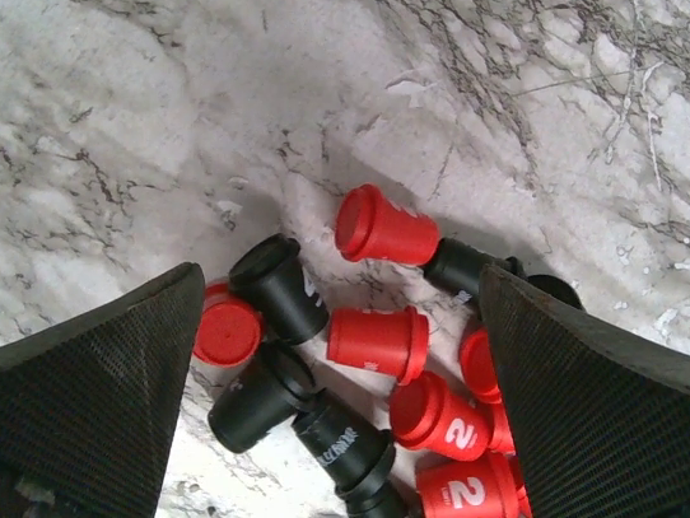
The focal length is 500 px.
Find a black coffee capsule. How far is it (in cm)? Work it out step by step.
Location: (270, 279)
Endpoints: (248, 251), (324, 327)
Size in pixels = √((324 − 248)² + (327 − 251)²) = 107 px
True size ≈ 4.7 cm
Distance = focal length × true size ÷ size in pixels = 500 × 4.7 ÷ 107 = 22.0 cm
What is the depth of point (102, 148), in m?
0.22
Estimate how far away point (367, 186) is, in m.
0.23
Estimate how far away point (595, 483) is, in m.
0.08
